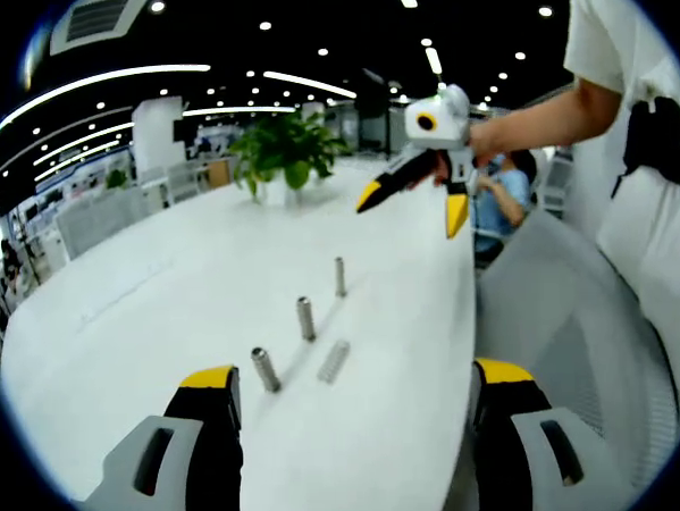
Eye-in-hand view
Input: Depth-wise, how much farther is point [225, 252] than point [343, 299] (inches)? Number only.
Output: 5.5
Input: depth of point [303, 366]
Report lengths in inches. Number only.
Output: 9.1
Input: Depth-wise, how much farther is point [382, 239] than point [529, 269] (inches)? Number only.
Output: 10.3
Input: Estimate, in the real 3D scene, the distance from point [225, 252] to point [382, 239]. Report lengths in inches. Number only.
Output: 13.1
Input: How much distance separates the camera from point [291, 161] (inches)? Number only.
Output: 25.2
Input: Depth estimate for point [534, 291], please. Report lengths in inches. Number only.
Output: 8.5
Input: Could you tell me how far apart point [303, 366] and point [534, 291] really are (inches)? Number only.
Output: 11.0
